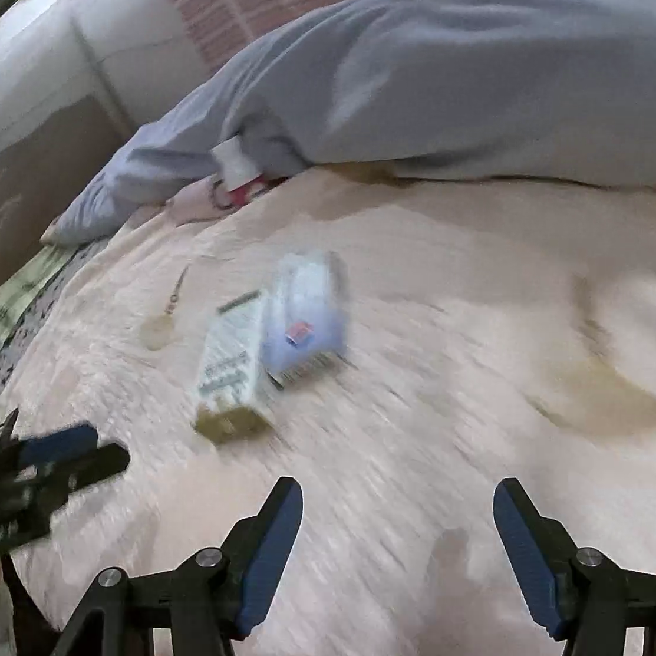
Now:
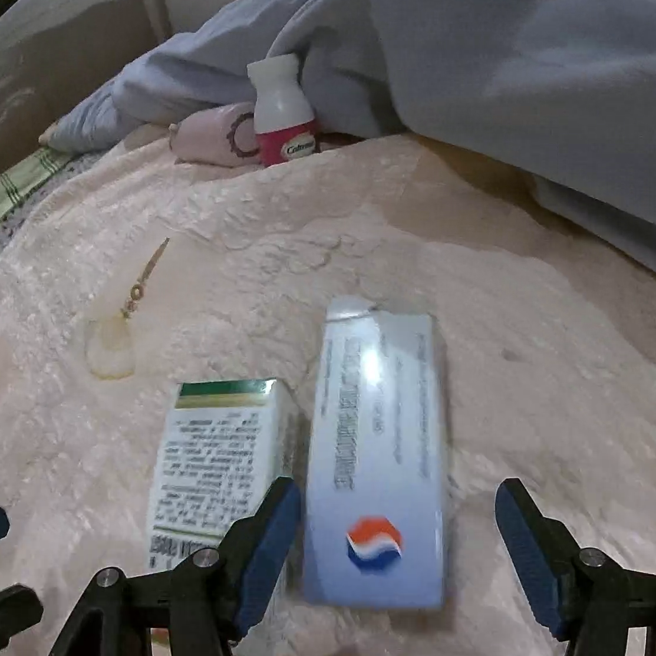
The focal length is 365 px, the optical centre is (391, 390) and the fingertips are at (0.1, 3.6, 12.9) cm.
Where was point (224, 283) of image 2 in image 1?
[226, 277]
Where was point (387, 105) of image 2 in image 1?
[297, 152]
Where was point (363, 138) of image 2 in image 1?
[292, 176]
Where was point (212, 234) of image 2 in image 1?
[215, 254]
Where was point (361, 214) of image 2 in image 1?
[298, 219]
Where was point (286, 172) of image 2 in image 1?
[251, 208]
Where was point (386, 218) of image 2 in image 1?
[312, 217]
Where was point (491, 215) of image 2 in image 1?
[369, 194]
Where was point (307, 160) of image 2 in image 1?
[261, 198]
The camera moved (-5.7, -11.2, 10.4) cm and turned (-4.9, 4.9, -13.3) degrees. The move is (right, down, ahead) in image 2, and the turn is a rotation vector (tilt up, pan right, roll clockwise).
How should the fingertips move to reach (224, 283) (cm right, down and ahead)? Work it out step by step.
Match in image 1: (226, 277)
Lens distortion: too large to triangulate
Depth ≈ 18.9 cm
Right of the camera ≈ -9.7 cm
Down from the camera ≈ -6.2 cm
From the fingertips = (right, down, depth) - fingertips = (-9.7, -6.2, 18.9) - (0.1, 3.6, 12.9) = (-9.8, -9.8, 6.0) cm
Between the fingers? no
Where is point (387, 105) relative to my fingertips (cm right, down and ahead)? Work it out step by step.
Match in image 1: (297, 152)
Lens distortion: too large to triangulate
Depth ≈ 20.7 cm
Right of the camera ≈ -0.3 cm
Down from the camera ≈ -20.9 cm
From the fingertips = (right, down, depth) - fingertips = (-0.3, -20.9, 20.7) - (0.1, 3.6, 12.9) = (-0.4, -24.5, 7.8) cm
Between the fingers? no
